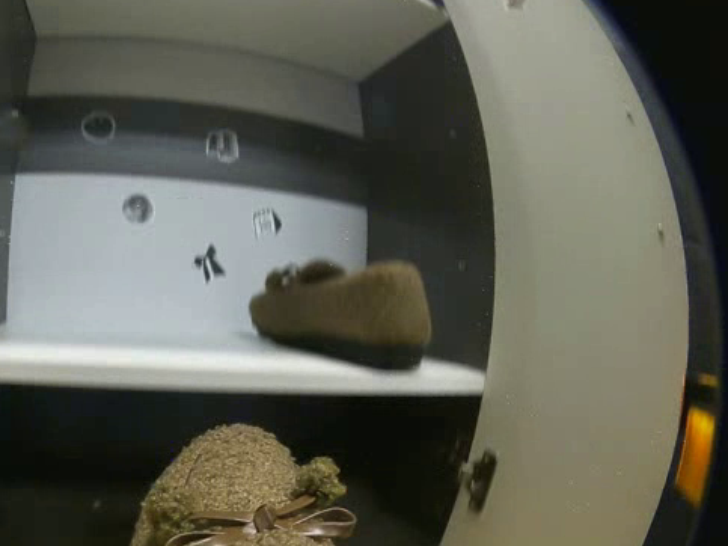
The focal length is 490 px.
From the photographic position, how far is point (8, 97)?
14.39 inches

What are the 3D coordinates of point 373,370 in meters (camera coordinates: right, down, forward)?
(0.009, 0.085, 0.379)

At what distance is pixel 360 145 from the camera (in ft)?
2.341

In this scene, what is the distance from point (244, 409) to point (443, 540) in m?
0.324

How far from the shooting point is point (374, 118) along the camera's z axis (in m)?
0.669

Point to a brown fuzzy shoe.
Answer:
(246, 522)

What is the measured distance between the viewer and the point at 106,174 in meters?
0.492

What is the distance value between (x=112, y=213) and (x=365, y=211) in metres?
0.367

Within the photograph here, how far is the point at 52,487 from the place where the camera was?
38.7cm

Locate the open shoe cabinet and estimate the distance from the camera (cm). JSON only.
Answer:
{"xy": [207, 364], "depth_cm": 30.9}

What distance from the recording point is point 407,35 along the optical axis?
0.564 metres

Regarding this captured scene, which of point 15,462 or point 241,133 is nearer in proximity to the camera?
point 15,462

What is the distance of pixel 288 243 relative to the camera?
64.3 centimetres

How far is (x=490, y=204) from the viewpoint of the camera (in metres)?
0.484

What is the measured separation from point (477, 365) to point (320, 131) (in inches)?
16.43

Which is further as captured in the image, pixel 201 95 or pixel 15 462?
pixel 201 95

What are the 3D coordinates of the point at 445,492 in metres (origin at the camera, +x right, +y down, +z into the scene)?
(0.111, 0.251, 0.474)

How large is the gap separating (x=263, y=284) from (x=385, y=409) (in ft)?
0.790
